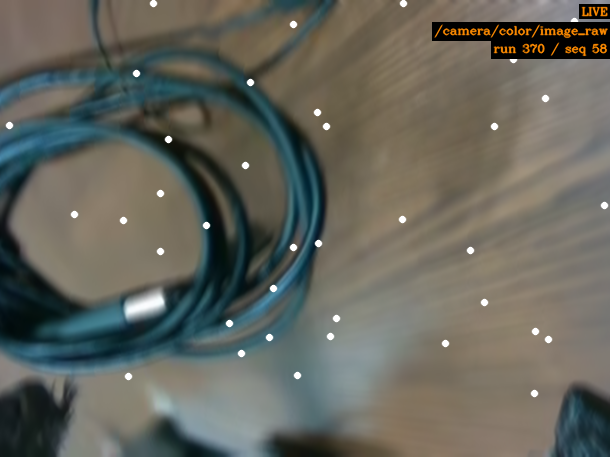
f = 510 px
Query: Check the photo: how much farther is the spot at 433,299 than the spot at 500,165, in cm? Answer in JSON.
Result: {"result_cm": 7}
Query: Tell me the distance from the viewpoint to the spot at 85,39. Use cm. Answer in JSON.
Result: {"result_cm": 48}
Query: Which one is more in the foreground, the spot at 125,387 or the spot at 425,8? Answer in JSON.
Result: {"result": "spot at 425,8"}
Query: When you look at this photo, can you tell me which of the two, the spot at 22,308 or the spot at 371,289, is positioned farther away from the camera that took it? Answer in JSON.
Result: {"result": "spot at 371,289"}
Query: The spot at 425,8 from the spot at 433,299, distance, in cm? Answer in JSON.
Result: {"result_cm": 16}
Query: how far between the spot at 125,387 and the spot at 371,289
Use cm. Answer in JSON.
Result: {"result_cm": 73}
